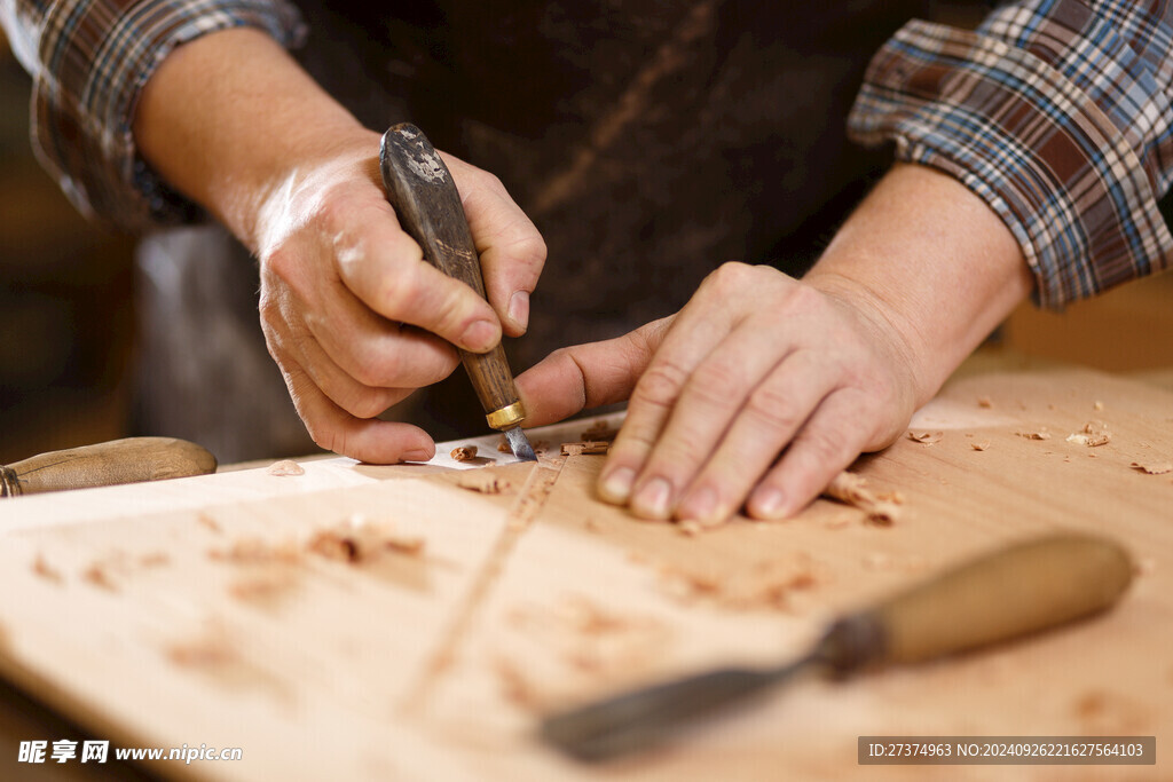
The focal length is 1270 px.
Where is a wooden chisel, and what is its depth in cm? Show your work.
Position in the image: (879, 637)
Edge pixels: (550, 740), (1127, 557)
Span in pixels = sqrt((1127 - 550)^2 + (740 - 557)^2) = 605 px
Physical span: about 21.0 cm
Distance = focal length * physical span / span in pixels = 1270 * 21.0 / 605 = 44.1 cm
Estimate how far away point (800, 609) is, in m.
0.487
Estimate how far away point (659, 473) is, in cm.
58.6
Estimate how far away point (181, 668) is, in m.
0.448
